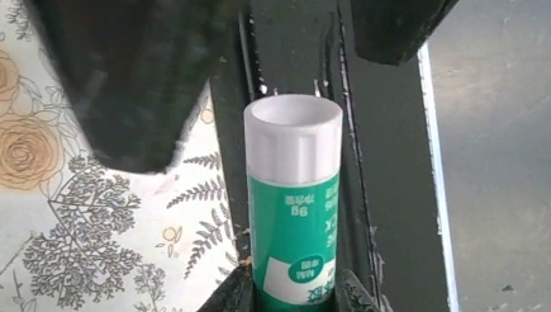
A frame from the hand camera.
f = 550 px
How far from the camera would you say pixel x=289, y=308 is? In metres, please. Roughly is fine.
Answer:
0.12 metres
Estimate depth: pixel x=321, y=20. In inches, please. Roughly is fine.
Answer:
14 inches
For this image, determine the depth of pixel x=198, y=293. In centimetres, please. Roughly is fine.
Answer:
33 centimetres
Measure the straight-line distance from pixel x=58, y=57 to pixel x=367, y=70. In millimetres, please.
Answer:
318 millimetres
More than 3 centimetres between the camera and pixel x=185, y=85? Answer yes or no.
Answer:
yes
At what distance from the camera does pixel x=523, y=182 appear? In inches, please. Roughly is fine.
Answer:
17 inches
